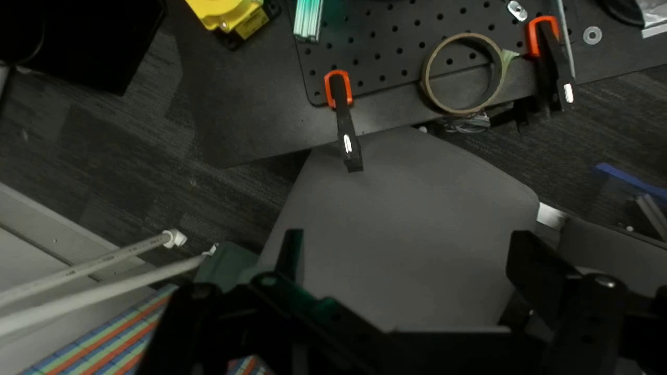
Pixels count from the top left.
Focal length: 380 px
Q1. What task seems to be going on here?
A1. The gripper is over a workbench area with clamps and tape, but no clear task can be made out.

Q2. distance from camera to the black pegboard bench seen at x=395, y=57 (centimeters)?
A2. about 46.6 cm

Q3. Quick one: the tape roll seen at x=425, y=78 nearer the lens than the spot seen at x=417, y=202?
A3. yes

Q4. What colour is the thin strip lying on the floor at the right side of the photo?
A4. The thin strip is blue.

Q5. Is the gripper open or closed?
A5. It looks open.

